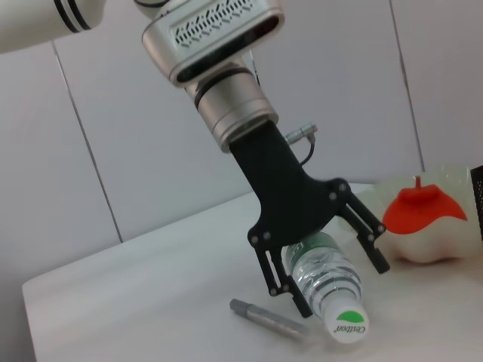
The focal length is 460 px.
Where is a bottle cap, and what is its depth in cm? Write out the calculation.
Position in the image: (346, 318)
Opposite edges: (335, 298), (356, 341)
Size in pixels = sqrt((356 - 335)**2 + (341 - 298)**2) = 48 px
Actual size ~ 3.6 cm
Depth = focal length * actual size / size in pixels = 460 * 3.6 / 48 = 34.5 cm
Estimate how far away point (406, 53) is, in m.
0.71
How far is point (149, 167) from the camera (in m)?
0.95
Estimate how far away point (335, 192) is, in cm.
35.8
